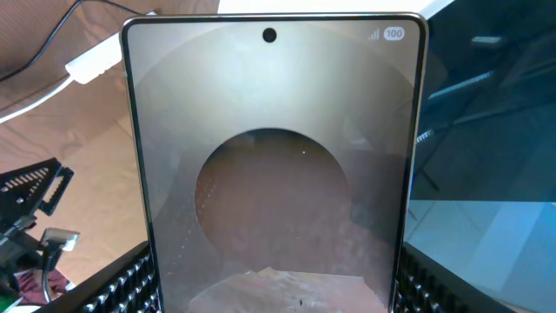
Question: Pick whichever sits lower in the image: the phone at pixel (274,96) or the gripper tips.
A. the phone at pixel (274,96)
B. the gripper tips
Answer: B

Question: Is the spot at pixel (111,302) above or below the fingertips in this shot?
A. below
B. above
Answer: A

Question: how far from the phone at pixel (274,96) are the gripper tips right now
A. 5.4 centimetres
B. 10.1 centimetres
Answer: A

